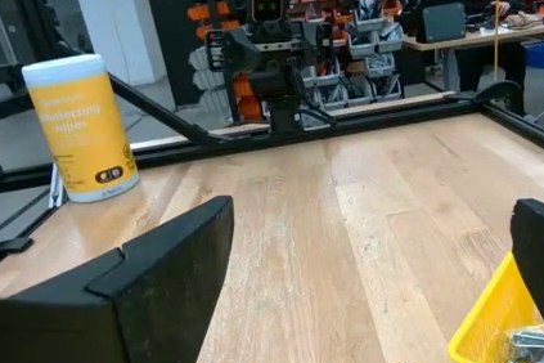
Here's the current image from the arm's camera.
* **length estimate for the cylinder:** 20.9 centimetres
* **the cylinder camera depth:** 58.0 centimetres
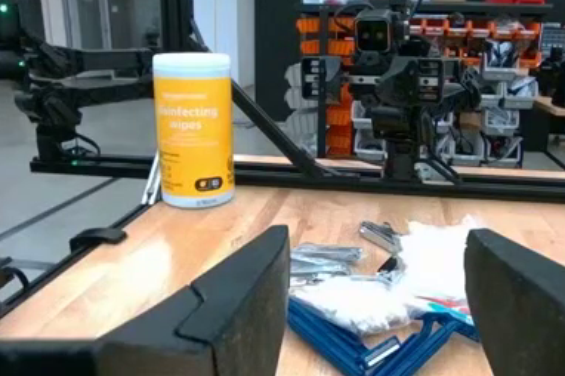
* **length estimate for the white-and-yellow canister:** 21.5 centimetres
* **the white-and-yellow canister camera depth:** 64.3 centimetres
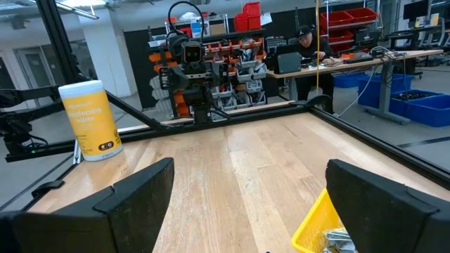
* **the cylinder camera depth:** 58.0 centimetres
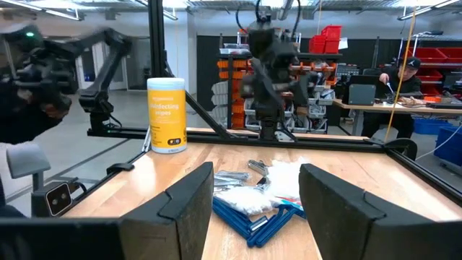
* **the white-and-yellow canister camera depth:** 64.2 centimetres
